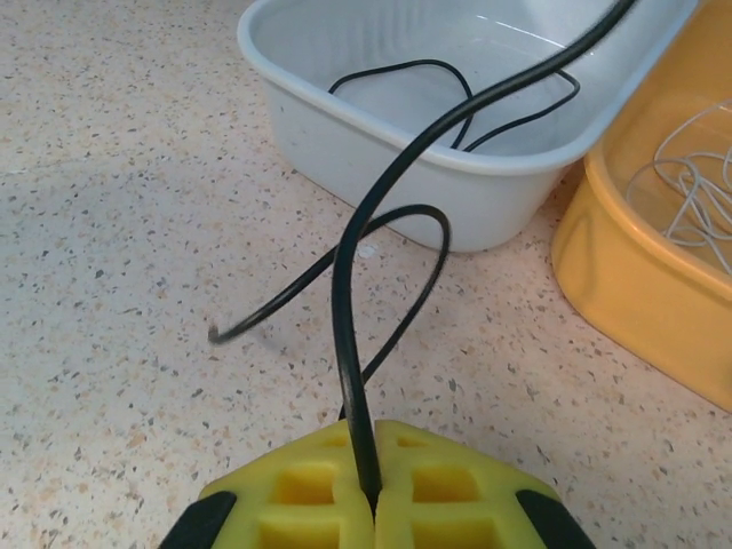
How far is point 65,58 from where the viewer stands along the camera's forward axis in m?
0.275

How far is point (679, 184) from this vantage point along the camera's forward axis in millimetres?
245

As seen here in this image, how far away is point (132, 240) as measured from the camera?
0.202 m

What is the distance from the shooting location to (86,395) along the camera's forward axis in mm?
161

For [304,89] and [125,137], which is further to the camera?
[125,137]

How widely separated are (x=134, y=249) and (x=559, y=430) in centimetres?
19.3

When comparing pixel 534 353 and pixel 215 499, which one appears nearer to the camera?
pixel 215 499

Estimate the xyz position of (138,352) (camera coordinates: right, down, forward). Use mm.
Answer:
(-88, 28, 172)

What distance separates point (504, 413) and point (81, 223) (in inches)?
7.98

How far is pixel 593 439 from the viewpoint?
0.548 ft

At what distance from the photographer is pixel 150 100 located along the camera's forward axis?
26.0cm

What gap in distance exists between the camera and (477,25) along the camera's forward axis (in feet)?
1.070

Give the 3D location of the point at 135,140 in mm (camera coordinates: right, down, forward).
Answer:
(-125, -75, 239)

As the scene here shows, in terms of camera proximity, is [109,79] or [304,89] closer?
[304,89]

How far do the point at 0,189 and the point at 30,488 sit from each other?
14.7 centimetres

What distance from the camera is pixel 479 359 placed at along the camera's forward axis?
0.182 m

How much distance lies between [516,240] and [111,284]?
18.6 cm
